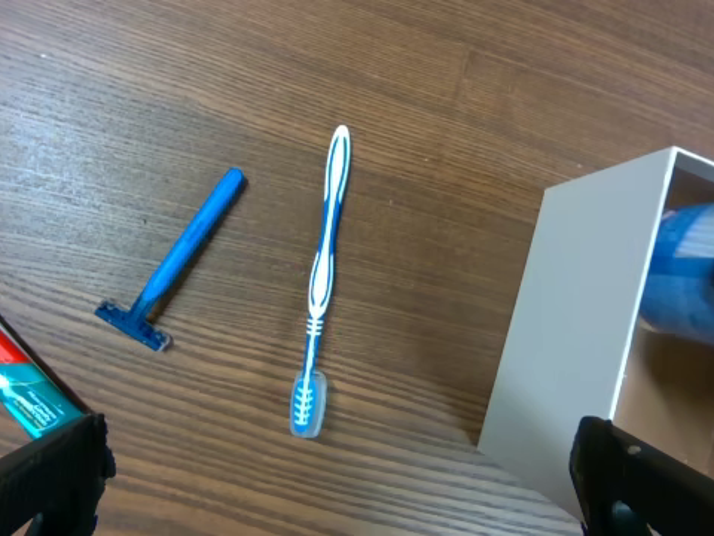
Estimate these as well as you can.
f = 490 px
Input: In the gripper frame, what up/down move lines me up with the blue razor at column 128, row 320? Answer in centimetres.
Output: In the tool frame, the vertical correction needed to align with the blue razor at column 128, row 320 is 6.9 centimetres down.
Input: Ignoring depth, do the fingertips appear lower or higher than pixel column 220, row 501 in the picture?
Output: The fingertips are higher in the picture.
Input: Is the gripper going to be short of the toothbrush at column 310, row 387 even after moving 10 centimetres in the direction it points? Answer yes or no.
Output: yes
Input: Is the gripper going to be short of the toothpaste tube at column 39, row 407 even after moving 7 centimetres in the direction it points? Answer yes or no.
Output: yes
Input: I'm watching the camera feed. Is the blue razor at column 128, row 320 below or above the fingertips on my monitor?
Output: In the shot, the blue razor at column 128, row 320 is above the fingertips.
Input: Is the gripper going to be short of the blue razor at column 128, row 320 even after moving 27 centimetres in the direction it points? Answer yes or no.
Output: no
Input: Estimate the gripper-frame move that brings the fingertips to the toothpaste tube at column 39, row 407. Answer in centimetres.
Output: Move the gripper 16.0 centimetres left, 10.5 centimetres down and 12.4 centimetres forward.
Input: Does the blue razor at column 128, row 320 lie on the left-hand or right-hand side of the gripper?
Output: Should be left.
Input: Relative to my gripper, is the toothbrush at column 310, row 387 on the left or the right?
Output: Hmm, left.
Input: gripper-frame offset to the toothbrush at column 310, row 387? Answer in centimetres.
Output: In the gripper's frame, the offset from the fingertips to the toothbrush at column 310, row 387 is 1.8 centimetres left, 10.9 centimetres down and 14.6 centimetres forward.
